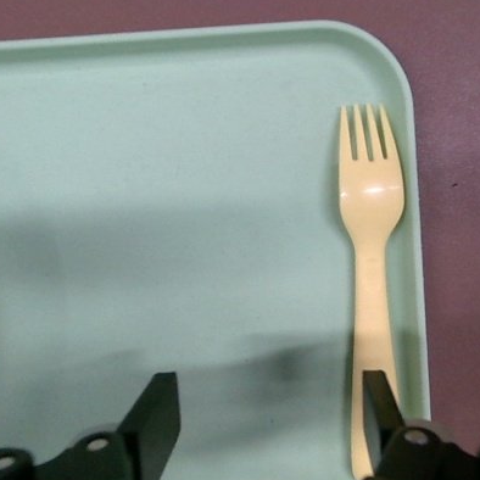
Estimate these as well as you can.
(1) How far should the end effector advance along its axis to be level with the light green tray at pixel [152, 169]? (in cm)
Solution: 3.2 cm
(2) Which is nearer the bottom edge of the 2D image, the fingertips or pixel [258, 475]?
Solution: pixel [258, 475]
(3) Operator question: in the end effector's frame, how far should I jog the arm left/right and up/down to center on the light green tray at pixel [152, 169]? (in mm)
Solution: left by 48 mm and up by 76 mm
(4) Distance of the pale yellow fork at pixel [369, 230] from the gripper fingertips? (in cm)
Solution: 7.0 cm
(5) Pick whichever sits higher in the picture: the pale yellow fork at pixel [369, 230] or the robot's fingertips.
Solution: the pale yellow fork at pixel [369, 230]
